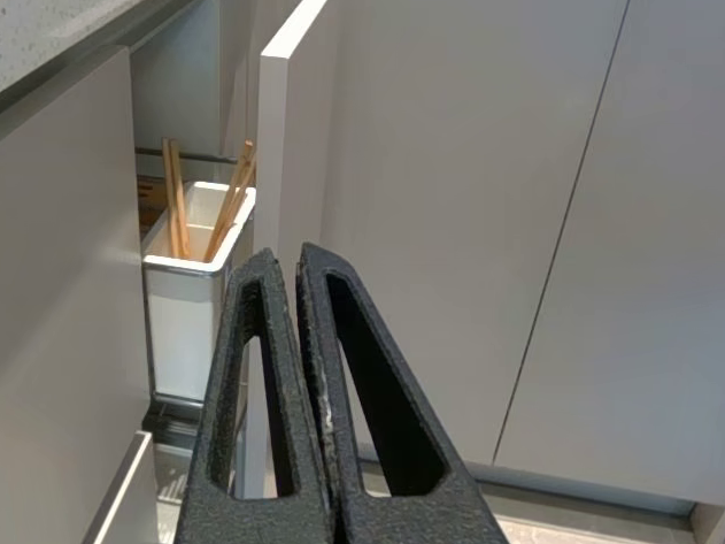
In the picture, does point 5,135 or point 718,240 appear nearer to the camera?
point 5,135

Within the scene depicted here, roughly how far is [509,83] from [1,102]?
59.8 cm

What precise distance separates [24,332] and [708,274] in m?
0.780

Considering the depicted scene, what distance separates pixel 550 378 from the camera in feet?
3.299

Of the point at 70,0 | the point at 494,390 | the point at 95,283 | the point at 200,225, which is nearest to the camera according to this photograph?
the point at 70,0

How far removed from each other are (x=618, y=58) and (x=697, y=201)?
18.4 cm

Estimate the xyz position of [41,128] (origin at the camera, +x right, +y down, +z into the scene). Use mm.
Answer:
(-162, -73, 358)

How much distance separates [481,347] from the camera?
38.99 inches

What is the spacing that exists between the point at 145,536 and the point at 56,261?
36.7 cm

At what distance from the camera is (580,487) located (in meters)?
1.134

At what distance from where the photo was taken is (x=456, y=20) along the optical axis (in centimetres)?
79.6

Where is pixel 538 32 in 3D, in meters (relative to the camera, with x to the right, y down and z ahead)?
(0.167, -0.237, 0.798)

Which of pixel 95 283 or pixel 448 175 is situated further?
pixel 448 175

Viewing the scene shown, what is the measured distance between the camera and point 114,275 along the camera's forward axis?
0.494m

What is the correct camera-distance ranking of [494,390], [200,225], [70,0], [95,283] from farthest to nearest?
[494,390] → [200,225] → [95,283] → [70,0]

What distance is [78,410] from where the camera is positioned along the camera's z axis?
18.15 inches

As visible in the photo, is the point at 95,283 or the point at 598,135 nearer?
the point at 95,283

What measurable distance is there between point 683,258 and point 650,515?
43.8cm

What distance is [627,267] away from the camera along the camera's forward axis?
0.918 m

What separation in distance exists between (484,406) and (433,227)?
275 millimetres

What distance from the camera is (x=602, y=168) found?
2.830ft

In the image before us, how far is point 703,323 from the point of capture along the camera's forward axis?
0.948 metres

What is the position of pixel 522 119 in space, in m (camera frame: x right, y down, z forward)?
(0.161, -0.160, 0.841)
